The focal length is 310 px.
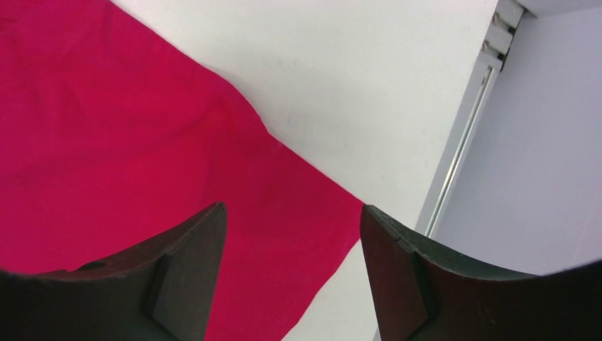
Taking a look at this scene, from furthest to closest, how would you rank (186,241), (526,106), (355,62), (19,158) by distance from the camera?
(526,106) > (355,62) > (19,158) > (186,241)

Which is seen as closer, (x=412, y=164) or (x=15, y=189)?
(x=15, y=189)

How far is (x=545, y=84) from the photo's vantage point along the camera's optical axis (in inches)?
12.76

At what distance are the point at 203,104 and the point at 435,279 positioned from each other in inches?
7.95

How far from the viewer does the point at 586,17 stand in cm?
30.5

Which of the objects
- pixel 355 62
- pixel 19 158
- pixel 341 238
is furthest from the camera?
pixel 341 238

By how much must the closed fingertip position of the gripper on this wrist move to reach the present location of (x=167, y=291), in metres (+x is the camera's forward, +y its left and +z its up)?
(-0.070, 0.031, -0.013)

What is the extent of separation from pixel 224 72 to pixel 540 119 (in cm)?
32.5

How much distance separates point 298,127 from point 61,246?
19.7 centimetres

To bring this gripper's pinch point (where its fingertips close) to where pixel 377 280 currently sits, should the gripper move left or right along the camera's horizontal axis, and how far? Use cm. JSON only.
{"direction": "right", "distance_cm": 3.3}

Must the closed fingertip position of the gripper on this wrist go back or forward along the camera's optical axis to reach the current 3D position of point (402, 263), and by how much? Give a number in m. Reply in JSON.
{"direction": "back", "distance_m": 0.061}

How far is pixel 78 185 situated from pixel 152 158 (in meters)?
0.052

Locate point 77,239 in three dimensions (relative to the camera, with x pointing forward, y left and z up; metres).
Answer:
(0.220, 0.160, -0.050)

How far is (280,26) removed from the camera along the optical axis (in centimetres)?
23.4

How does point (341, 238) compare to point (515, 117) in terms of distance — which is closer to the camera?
point (341, 238)

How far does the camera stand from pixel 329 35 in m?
0.250

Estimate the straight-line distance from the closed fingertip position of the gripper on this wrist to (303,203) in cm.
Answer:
13.3

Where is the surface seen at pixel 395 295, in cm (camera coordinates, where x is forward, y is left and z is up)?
(9.4, -3.0, -3.9)

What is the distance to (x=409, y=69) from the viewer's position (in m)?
0.286

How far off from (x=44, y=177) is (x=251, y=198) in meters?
0.144

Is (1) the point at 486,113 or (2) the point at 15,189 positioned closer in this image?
(2) the point at 15,189

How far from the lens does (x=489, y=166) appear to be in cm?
36.1

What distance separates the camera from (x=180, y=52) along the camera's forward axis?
0.700 feet

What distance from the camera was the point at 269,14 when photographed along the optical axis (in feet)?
0.750

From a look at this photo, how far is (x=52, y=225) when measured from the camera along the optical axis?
0.212m

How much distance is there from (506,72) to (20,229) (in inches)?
18.85

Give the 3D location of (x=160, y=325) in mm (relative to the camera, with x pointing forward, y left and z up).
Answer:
(75, 34, -38)
